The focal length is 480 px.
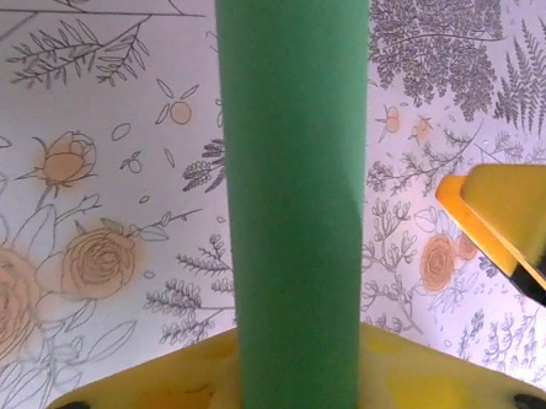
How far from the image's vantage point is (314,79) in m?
0.05

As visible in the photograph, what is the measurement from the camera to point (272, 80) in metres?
0.05

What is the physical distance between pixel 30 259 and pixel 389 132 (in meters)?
0.19

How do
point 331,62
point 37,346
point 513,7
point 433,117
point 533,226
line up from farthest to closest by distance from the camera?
point 513,7
point 433,117
point 37,346
point 533,226
point 331,62

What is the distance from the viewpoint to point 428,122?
29.7cm

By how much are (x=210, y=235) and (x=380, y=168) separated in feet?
0.37

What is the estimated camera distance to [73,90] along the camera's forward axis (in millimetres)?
167

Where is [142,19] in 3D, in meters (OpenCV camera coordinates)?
(-0.050, -0.070, 0.179)

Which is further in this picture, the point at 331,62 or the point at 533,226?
the point at 533,226

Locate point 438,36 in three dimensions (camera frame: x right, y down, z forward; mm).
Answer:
(106, -108, 295)

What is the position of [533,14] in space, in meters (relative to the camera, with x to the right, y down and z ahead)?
(0.213, -0.156, 0.372)

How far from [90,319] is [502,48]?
0.33 meters

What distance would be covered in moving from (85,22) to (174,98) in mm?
42

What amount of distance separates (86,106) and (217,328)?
10.8cm

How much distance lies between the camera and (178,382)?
74mm

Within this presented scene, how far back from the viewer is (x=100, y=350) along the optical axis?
0.18 metres

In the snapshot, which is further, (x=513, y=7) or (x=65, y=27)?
(x=513, y=7)

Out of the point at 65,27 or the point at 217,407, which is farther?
the point at 65,27

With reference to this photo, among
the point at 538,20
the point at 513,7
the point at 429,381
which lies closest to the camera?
the point at 429,381

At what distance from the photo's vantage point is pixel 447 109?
308 millimetres

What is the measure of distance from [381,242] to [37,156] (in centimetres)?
18.8

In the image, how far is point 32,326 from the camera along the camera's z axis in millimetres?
169

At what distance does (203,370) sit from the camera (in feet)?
0.25
